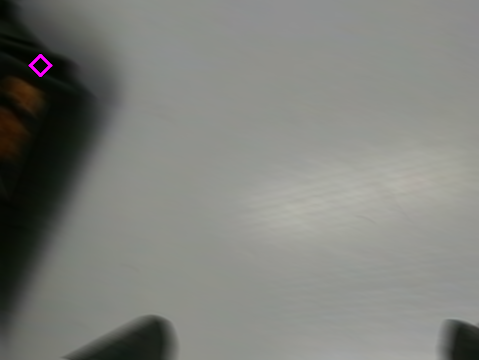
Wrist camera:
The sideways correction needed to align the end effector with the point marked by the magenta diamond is 0.200 meters to the left.
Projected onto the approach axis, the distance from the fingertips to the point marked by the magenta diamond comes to 0.281 meters.
